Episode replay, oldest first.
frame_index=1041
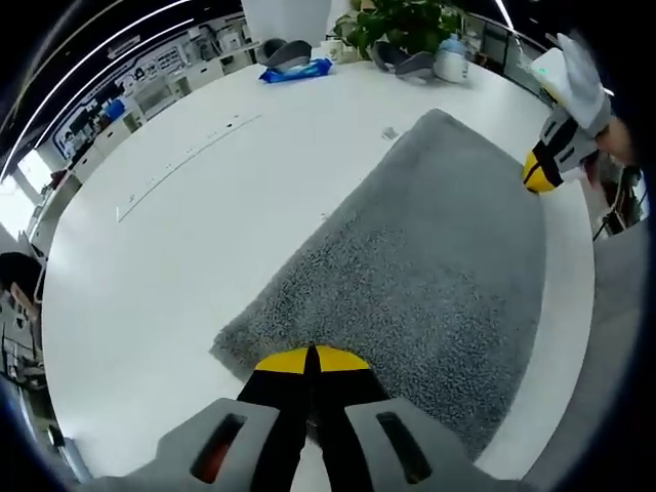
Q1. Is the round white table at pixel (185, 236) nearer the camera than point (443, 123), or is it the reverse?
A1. the round white table at pixel (185, 236)

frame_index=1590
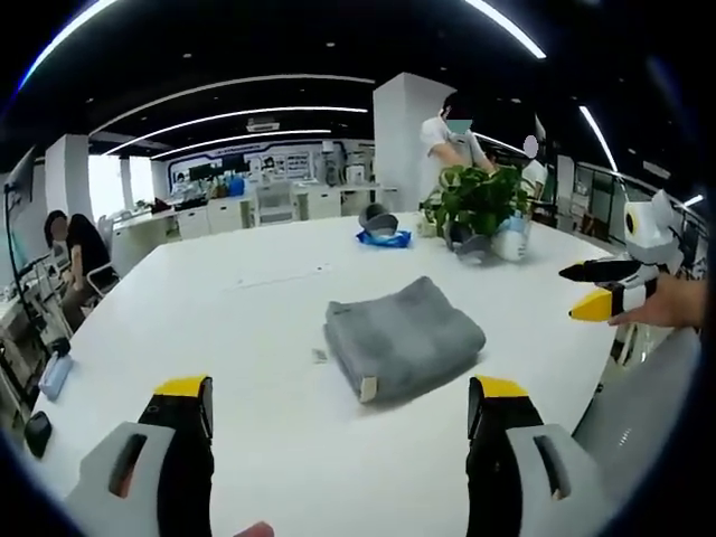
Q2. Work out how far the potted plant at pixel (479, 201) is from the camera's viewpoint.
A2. about 61.4 cm

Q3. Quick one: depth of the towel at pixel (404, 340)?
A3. about 29.0 cm

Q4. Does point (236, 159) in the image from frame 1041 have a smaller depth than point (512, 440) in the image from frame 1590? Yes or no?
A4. no

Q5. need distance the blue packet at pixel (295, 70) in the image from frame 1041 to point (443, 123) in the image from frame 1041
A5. about 37.4 cm

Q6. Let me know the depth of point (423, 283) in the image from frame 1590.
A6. about 37.3 cm

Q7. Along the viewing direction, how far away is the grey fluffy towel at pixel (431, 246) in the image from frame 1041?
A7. about 13.8 cm

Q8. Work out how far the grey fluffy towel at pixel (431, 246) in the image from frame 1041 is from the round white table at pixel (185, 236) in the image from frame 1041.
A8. about 21.7 cm

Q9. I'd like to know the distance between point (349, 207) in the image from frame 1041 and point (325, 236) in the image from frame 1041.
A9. about 3.2 cm

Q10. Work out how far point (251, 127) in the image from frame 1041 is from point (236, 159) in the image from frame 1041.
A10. about 8.2 cm

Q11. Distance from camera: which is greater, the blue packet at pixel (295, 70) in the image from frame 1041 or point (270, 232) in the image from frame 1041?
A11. the blue packet at pixel (295, 70) in the image from frame 1041

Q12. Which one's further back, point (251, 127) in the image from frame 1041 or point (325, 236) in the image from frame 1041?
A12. point (251, 127) in the image from frame 1041

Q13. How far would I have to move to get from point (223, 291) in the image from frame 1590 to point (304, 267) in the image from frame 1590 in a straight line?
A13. about 21.4 cm

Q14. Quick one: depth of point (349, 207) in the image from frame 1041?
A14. about 16.6 cm

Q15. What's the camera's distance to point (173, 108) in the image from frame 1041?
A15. about 50.0 cm

